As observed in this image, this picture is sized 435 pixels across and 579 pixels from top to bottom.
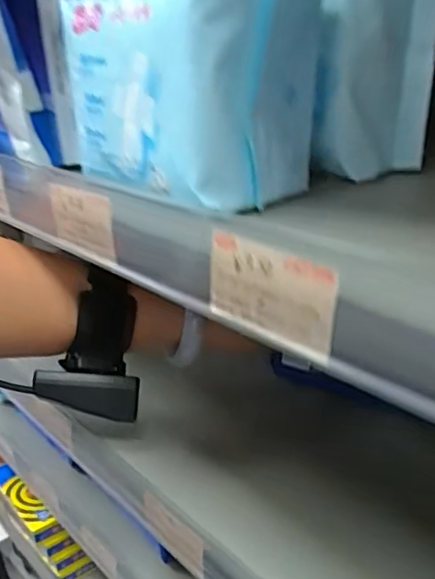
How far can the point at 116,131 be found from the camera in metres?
0.289

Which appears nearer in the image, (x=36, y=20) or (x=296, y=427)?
(x=36, y=20)

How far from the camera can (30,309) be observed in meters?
0.344

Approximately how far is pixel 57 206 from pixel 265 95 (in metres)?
0.112

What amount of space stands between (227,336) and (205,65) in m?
0.189

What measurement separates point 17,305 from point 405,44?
0.759 ft

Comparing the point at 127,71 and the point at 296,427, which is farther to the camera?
the point at 296,427

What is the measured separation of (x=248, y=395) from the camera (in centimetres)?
45.4

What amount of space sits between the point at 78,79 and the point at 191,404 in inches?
9.38

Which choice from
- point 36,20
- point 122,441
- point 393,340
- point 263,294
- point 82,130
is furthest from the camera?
point 122,441

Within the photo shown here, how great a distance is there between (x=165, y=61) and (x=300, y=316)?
0.122 m

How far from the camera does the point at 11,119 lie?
1.126 ft

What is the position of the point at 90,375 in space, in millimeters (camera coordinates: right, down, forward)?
(-83, 57, 372)

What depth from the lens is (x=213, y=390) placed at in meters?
0.461

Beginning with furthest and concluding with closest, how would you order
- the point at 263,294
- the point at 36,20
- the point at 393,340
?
the point at 36,20 > the point at 263,294 > the point at 393,340

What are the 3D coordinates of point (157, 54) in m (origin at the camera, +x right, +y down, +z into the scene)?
(-0.025, -0.088, 0.253)

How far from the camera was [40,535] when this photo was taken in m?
0.576

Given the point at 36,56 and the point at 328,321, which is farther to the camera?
the point at 36,56

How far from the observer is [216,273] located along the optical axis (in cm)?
21.8

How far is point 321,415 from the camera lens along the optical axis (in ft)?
1.424

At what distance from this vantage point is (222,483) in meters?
0.356

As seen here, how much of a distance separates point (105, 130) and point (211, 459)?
21.2cm

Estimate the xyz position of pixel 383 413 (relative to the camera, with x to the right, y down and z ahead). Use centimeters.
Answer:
(11.9, 9.2, 43.0)
